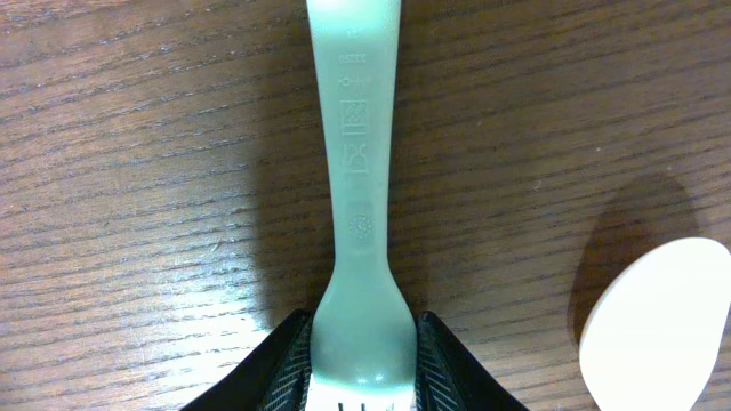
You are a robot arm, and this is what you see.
the camera and the spot at pixel [519, 131] less than 60 millimetres apart? (Y/N) -> N
Length of the straight line joining the spot at pixel [519, 131] and the spot at pixel [396, 174], in millimeters? Spell it out. -> thirty millimetres
What's the depth to the spot at pixel [408, 81], in millimeters? Spell it out. -> eighty-three millimetres
How far is the spot at pixel [169, 169] from the spot at pixel [408, 81], in millimeters? Spell it out. -> sixty millimetres
Please report the distance between the lens and the spot at pixel [87, 280]. Measure in millimeters. Spell it out. -> ninety-six millimetres
